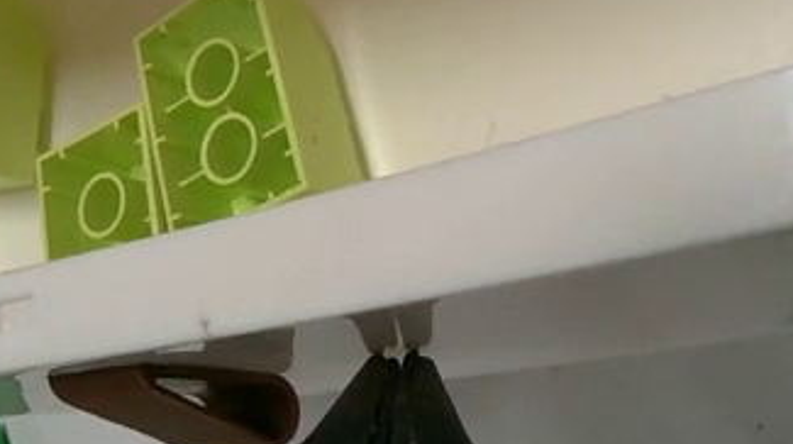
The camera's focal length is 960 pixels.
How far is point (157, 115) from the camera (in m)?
0.179
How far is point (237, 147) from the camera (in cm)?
17.7
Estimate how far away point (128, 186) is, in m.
0.190
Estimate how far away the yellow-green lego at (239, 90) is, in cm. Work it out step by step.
Physical size ≈ 3.8 cm
Edge pixels: (149, 114), (336, 66)
Apparent size = √((336 − 149)² + (114 − 66)²) = 193 px
Distance = focal length × physical size / apparent size = 960 × 3.8 / 193 = 18.9 cm
